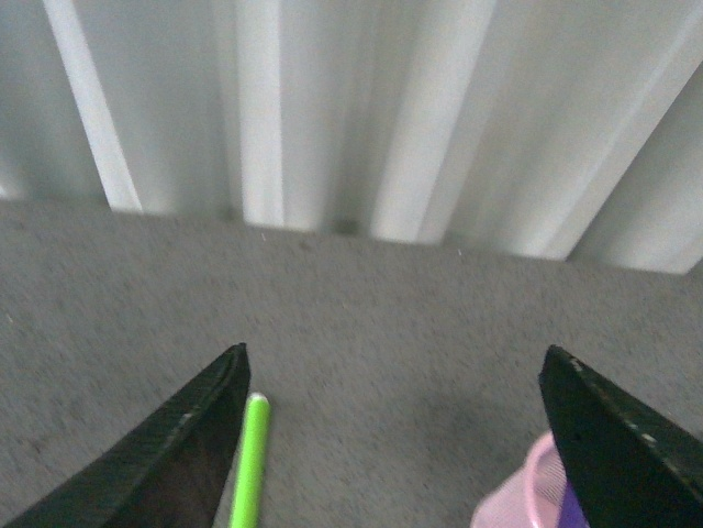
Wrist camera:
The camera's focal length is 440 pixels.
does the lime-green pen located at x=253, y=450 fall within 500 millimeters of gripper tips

Yes.

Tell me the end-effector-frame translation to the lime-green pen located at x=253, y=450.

Left 77 millimeters, down 191 millimeters and forward 124 millimeters.

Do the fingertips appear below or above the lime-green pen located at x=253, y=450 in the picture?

Above.

